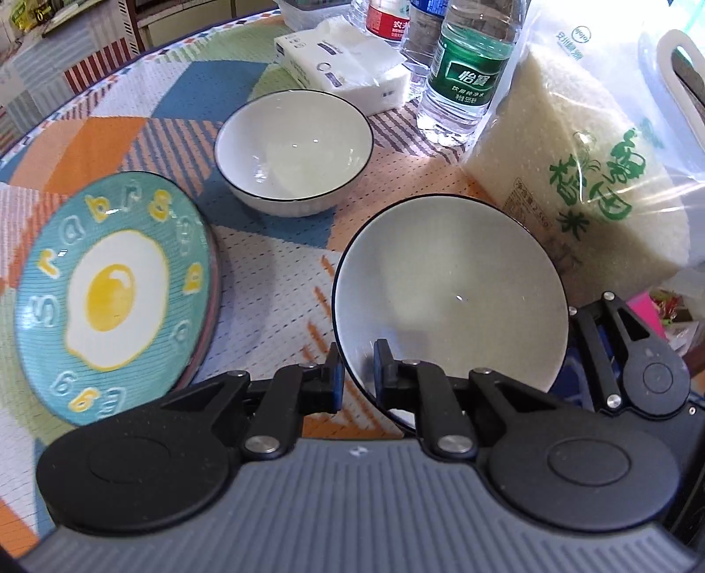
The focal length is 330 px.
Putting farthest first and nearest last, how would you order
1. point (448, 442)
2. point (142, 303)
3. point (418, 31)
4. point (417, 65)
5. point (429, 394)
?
point (417, 65) → point (418, 31) → point (142, 303) → point (429, 394) → point (448, 442)

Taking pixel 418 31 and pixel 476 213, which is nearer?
pixel 476 213

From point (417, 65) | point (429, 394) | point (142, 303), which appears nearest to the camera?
point (429, 394)

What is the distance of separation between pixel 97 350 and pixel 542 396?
26.4 centimetres

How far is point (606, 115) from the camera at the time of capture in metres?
0.15

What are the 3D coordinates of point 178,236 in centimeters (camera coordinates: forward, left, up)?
(21.1, 12.8, 2.6)

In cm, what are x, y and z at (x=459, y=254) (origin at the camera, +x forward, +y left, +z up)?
(16.9, -5.5, 1.0)

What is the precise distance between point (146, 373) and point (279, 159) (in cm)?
19.0

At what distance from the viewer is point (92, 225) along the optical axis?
8.28 inches

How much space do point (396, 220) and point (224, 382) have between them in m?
0.11

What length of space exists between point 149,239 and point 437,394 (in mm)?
233

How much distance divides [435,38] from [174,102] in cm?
29.9

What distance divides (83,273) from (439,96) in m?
0.34

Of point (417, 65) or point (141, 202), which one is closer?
point (141, 202)

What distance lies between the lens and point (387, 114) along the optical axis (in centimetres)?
32.4

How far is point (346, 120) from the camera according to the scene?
243 millimetres

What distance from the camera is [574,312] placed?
158 millimetres

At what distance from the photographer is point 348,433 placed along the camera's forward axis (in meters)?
0.20

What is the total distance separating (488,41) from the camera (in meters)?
0.19

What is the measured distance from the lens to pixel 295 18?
1.147ft

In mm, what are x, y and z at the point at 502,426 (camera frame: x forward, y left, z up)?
(66, -34, -36)

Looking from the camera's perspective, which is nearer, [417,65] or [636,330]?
[636,330]

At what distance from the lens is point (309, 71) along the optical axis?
27.5 cm
